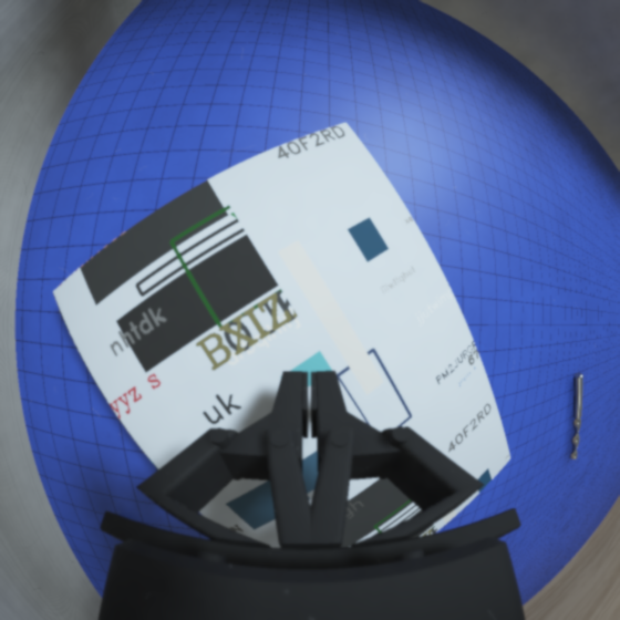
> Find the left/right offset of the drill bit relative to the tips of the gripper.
Lining my fingers up with the drill bit takes a sideways move of 25.1 cm right.
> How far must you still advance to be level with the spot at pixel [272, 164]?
The remaining forward travel before the fingers are even with the spot at pixel [272, 164] is 5.0 cm.
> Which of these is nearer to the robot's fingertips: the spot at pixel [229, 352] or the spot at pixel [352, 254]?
Of the spot at pixel [229, 352] and the spot at pixel [352, 254], the one with less distance to the fingertips is the spot at pixel [229, 352].
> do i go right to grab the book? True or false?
false
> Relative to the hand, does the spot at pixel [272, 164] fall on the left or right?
From the hand's current position, the spot at pixel [272, 164] is to the left.
